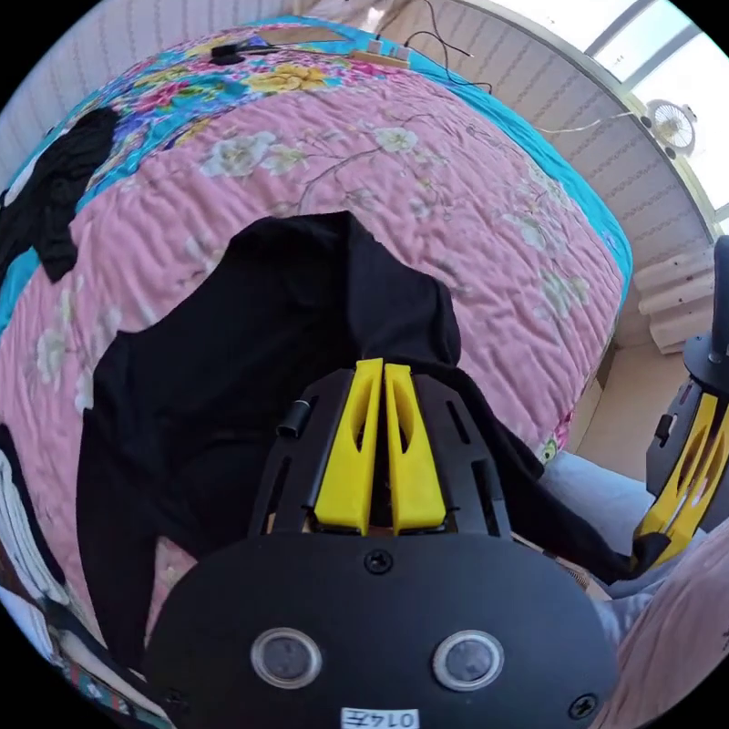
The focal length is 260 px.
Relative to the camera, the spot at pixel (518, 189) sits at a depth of 465 millimetres.
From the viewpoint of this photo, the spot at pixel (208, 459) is 267 millimetres away.
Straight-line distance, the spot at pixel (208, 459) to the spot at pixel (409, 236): 425 millimetres.
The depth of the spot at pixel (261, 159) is 336 millimetres.
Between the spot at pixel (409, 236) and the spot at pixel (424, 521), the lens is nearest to the spot at pixel (424, 521).
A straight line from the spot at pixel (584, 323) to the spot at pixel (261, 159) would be 716 millimetres long.
